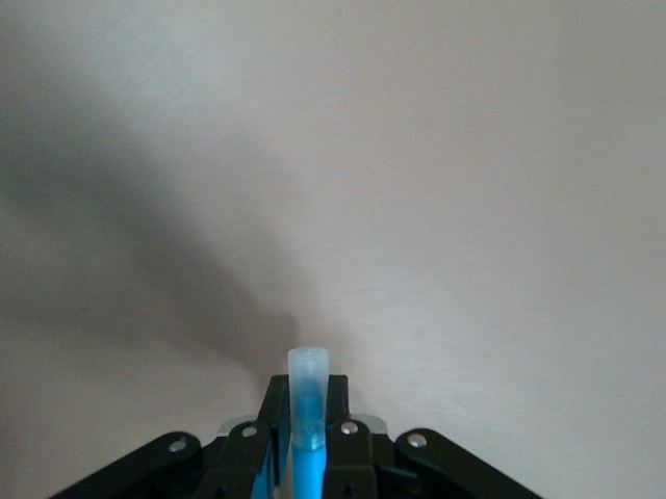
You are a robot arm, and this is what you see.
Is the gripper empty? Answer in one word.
No

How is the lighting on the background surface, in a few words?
Dim and uneven, with soft shadows

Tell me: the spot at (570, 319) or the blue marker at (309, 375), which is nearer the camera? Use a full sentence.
Measured from the camera, the closer of the spot at (570, 319) and the blue marker at (309, 375) is the blue marker at (309, 375).

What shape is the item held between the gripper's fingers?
It is a slim cylinder with a flat end.

